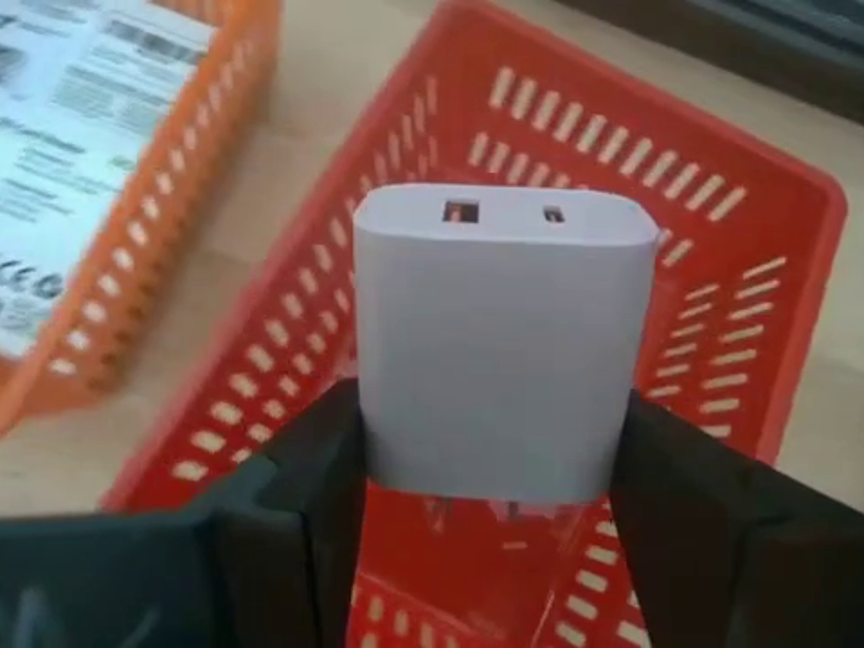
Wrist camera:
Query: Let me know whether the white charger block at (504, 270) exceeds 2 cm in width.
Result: Yes
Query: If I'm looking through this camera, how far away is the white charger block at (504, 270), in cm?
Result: 8 cm
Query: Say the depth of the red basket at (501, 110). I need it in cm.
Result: 16 cm
